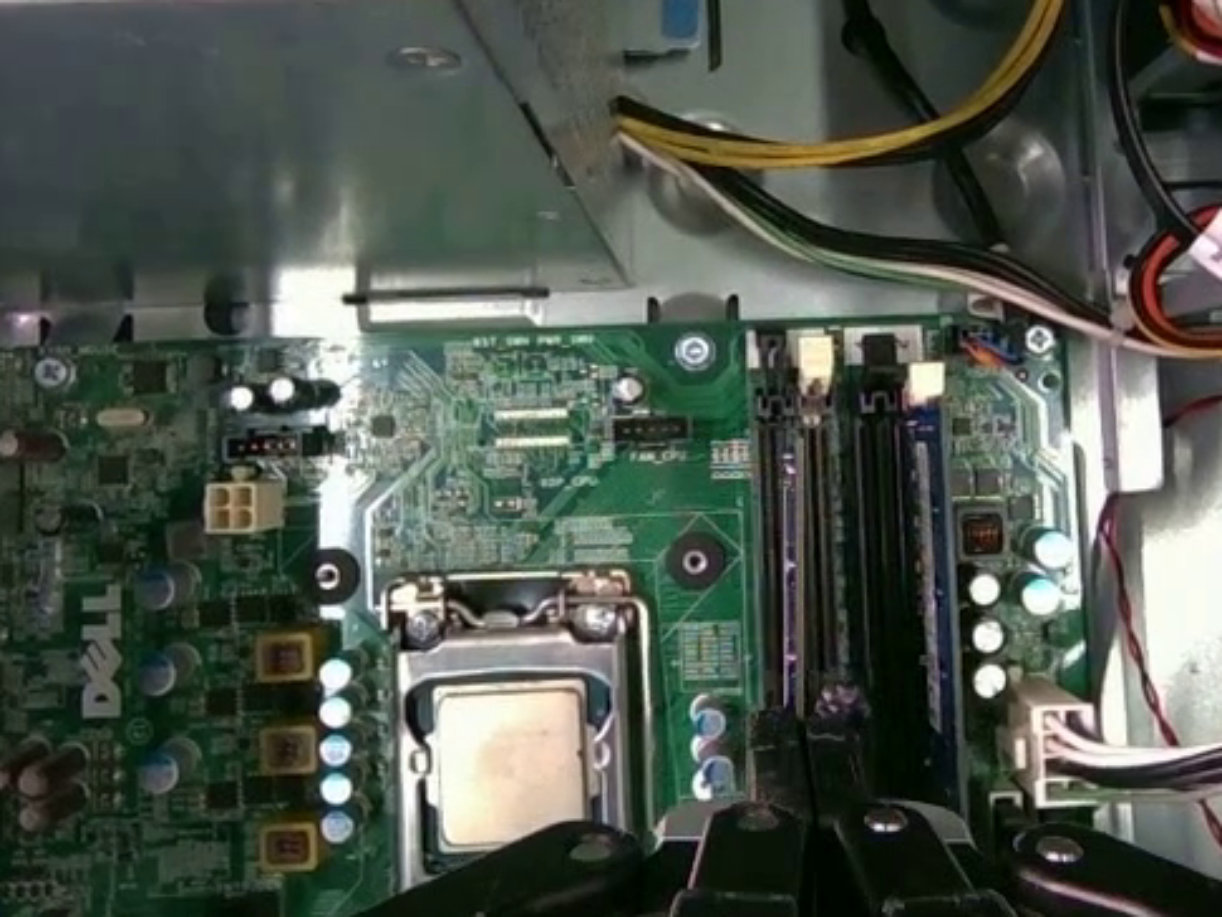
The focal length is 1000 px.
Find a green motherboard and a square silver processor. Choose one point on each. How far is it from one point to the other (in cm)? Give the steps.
Green motherboard: at (316, 618), depth: about 20.3 cm
Square silver processor: at (510, 744), depth: about 19.7 cm
Offset across the image: about 4.7 cm
Depth offset = 20.3 - 19.7 = 0.6 cm
Total distance = sqrt(offset across the image^2 + depth offset^2) = sqrt(4.7^2 + 0.6^2) = 4.7 cm
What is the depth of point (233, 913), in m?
0.198
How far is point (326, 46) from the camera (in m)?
0.079
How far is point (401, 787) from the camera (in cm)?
19.6
